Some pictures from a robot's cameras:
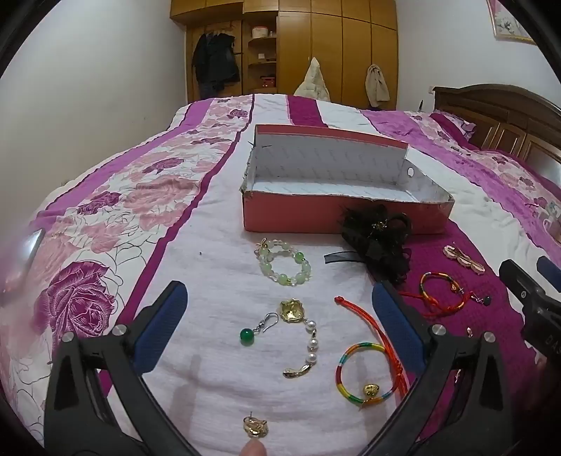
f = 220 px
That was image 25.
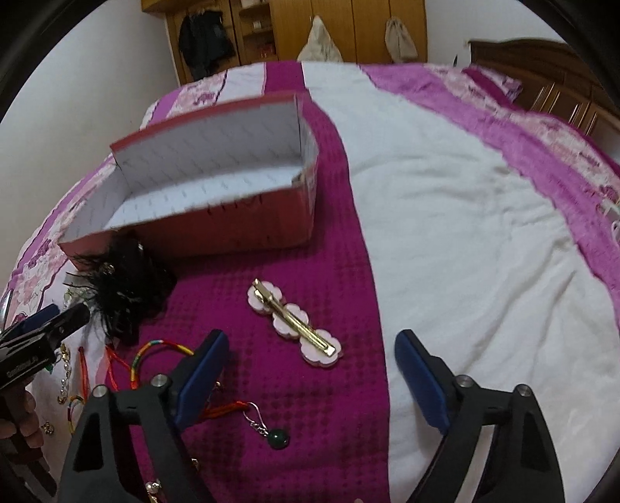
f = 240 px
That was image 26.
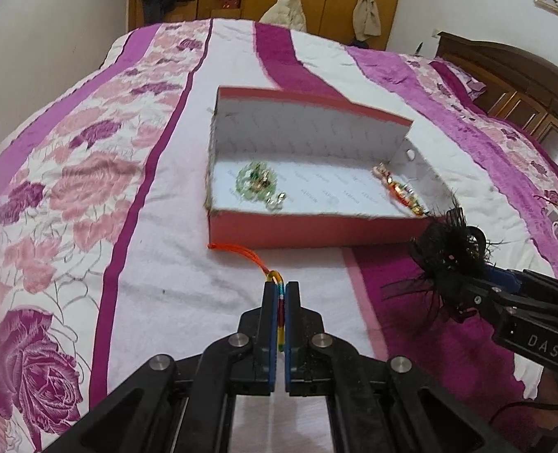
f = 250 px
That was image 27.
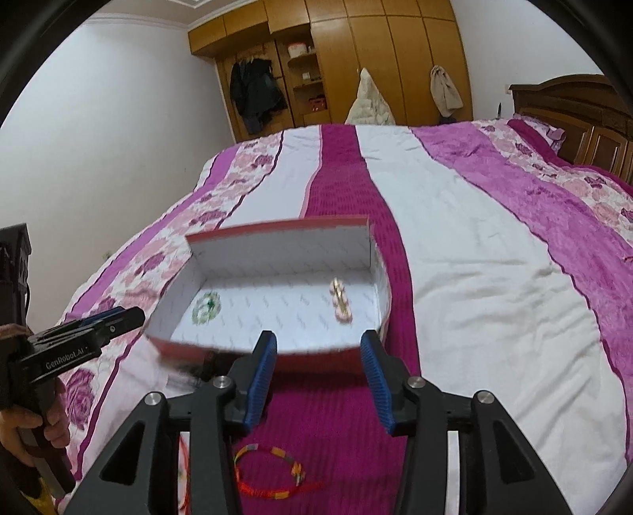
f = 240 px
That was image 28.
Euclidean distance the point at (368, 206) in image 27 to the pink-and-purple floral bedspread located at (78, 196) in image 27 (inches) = 13.4
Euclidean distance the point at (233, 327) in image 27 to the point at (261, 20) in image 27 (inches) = 101.3
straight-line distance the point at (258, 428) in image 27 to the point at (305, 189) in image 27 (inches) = 9.4
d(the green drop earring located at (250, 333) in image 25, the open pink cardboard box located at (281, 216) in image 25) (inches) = 4.7
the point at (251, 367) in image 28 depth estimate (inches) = 3.3
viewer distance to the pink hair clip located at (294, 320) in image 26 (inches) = 4.8
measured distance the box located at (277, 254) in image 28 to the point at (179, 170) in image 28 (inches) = 88.7
